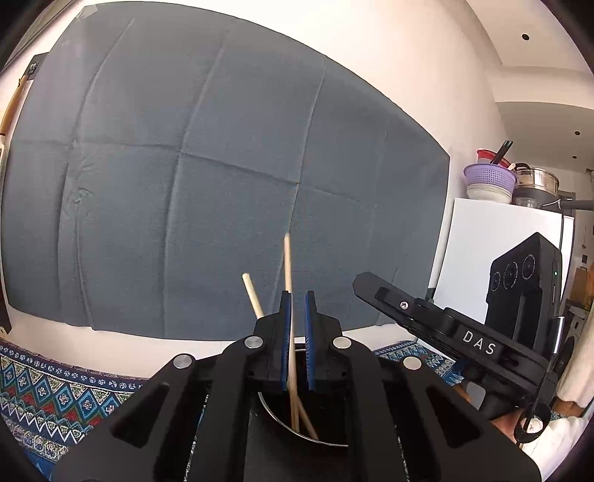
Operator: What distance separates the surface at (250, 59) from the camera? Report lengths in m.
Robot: 0.306 meters.
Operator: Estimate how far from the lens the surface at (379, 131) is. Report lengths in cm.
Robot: 47.6 centimeters.
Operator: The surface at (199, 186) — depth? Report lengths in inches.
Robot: 12.6 inches.
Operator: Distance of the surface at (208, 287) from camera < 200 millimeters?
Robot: No.
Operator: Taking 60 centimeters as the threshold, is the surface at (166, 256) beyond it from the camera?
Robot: No.
